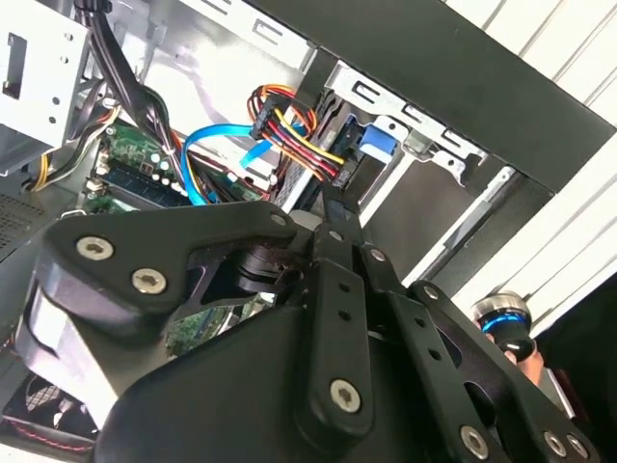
**What depth does the camera see pixel (x=527, y=138) at? A rough figure will do.**
166 millimetres

**Please determine how far apart pixel (x=341, y=261) and pixel (x=527, y=138) are. A rough figure will do.**
113 millimetres

**Which of these is closer to the viewer: pixel (x=457, y=42) or pixel (x=68, y=126)?**
pixel (x=457, y=42)

**What distance is pixel (x=434, y=101) from the camera at? A rough figure will do.**
159 millimetres

**Tell me the distance from the camera to pixel (x=341, y=261). A rough figure will do.**
114 millimetres

**What's the camera depth reading for pixel (x=475, y=42)? A rough figure will do.**
147 millimetres

